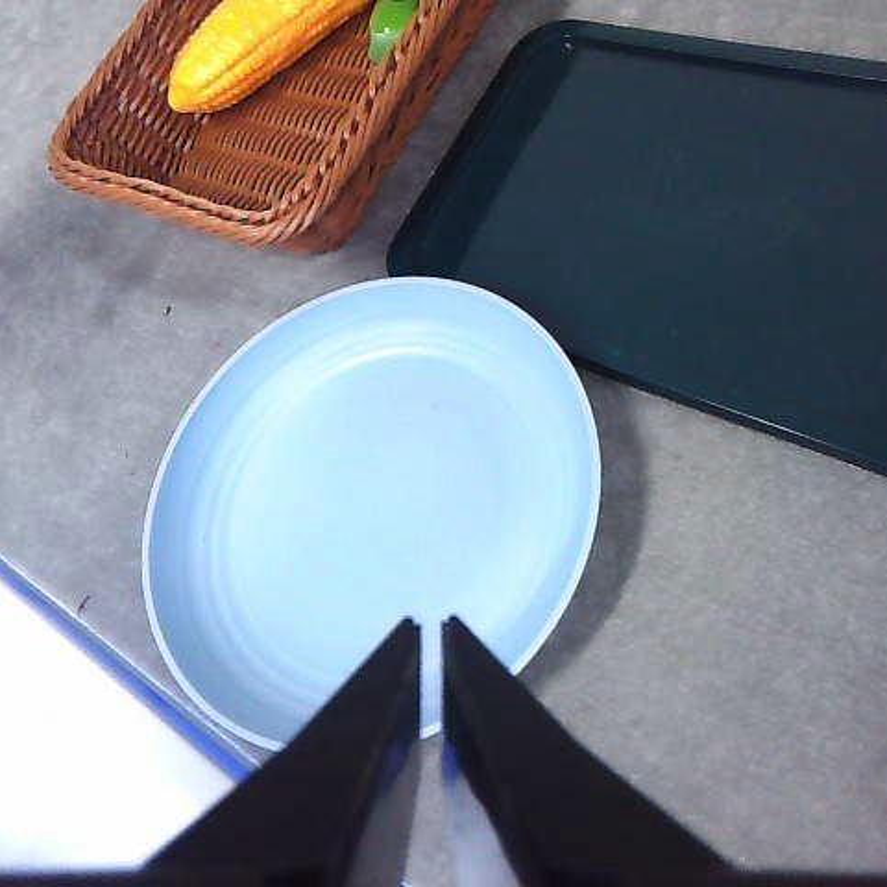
### Say the move that gets the fingers lined up with the corn seen at x=265, y=41. (Unit: mm) Roughly is fine. Digits only. Count right and up as positive.
-87, 109

### Where is the plate seen at x=376, y=488 left-right relative to the gripper fingers, and how far in mm? Roughly is fine. Digits only. Positive means right.
-22

### Along the direction of approach, how far does the corn seen at x=265, y=41 lie ahead of the tips in mm? Roughly is fine. Digits only.
391

